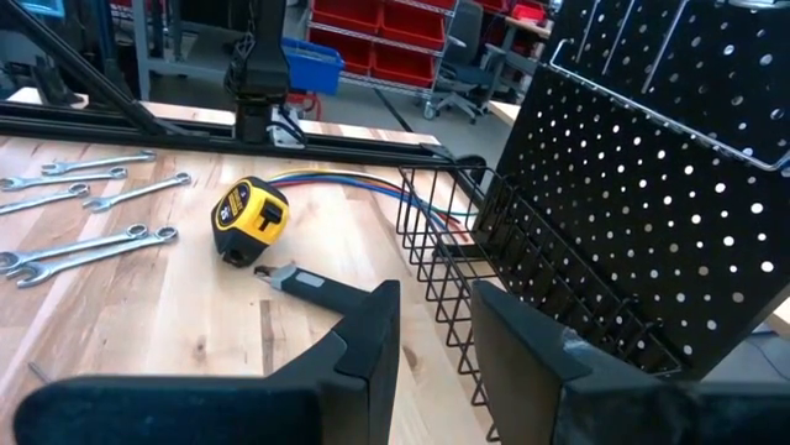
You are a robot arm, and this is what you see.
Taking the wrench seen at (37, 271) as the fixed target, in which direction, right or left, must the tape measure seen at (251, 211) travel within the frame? Left.
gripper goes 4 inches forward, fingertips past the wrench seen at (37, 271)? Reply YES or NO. NO.
